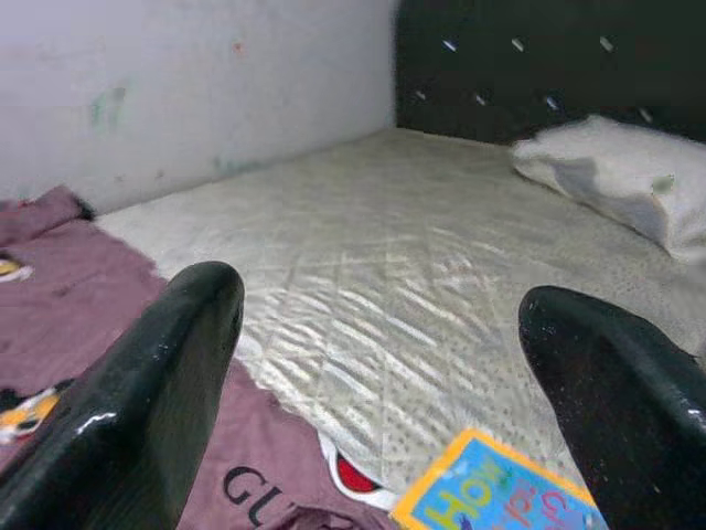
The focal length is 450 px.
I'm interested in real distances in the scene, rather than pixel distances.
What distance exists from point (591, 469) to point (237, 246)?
938 mm

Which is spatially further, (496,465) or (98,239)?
(98,239)

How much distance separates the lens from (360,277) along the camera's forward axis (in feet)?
2.748

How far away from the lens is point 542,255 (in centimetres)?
89.2

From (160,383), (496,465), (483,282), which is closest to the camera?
(160,383)

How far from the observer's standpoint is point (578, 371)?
0.263 ft

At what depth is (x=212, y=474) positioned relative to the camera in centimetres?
46.0

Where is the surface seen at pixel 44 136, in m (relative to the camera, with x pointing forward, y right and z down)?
(1.025, -0.722, -0.293)

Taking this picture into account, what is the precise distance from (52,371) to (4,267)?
0.347 meters

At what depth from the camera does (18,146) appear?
997 mm

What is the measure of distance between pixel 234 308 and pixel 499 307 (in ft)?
2.295

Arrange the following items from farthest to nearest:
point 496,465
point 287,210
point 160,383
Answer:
point 287,210, point 496,465, point 160,383

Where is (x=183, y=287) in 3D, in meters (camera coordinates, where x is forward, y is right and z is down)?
(0.085, -0.033, 0.005)

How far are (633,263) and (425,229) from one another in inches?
16.31

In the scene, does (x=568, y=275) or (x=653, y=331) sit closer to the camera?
(x=653, y=331)

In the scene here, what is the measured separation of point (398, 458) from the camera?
500 millimetres

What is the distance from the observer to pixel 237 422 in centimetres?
52.1

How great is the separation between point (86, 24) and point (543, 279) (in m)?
1.131

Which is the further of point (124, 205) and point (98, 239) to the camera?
point (124, 205)

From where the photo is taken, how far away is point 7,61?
0.938m

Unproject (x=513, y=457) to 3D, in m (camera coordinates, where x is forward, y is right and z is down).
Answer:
(0.496, 0.173, 0.216)

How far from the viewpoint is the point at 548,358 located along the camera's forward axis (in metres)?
0.091

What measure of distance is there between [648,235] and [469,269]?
410 mm
